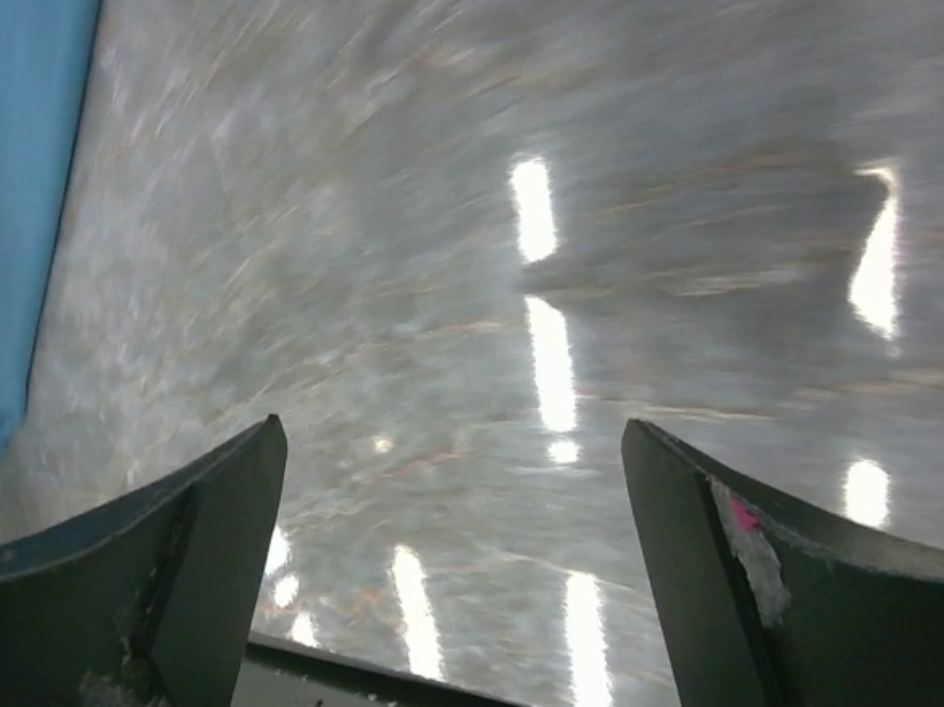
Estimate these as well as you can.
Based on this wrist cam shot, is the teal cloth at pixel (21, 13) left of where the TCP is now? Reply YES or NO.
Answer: YES
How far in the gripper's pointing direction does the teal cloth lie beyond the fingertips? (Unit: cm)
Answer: about 19.7 cm
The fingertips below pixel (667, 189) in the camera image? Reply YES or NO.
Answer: YES
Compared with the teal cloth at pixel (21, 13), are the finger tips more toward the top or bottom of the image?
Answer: bottom
